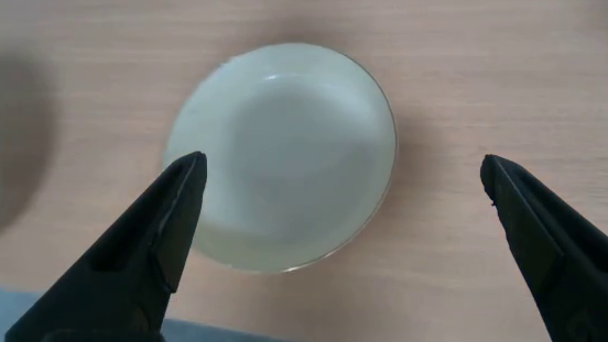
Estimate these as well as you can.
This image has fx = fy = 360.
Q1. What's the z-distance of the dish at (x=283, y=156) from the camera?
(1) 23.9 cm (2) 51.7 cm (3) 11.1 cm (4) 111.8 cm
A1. 1

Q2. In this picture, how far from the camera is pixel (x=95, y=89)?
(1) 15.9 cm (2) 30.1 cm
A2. 2

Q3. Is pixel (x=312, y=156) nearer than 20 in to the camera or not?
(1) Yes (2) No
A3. 1

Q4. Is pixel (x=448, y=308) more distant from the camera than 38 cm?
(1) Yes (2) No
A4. 2

